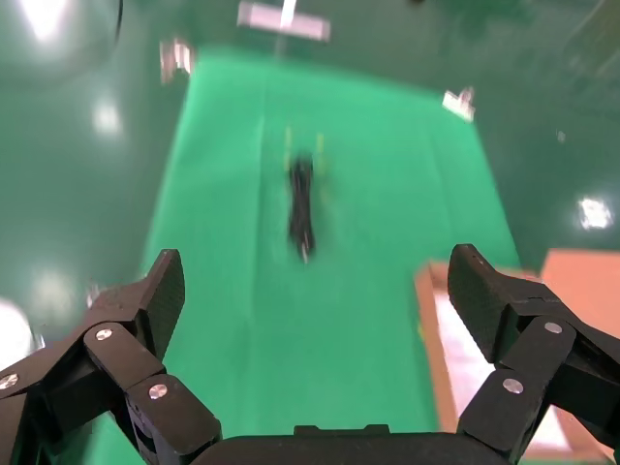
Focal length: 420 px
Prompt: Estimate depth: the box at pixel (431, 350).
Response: The box at pixel (431, 350) sits about 56.4 centimetres away.

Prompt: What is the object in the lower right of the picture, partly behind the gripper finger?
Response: An open cardboard box

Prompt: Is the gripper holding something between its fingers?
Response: No, there is nothing held between the gripper's fingers.

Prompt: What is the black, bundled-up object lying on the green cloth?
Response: A bundled black cable

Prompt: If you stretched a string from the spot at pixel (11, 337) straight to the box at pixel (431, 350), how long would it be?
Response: It's about 50.1 centimetres.

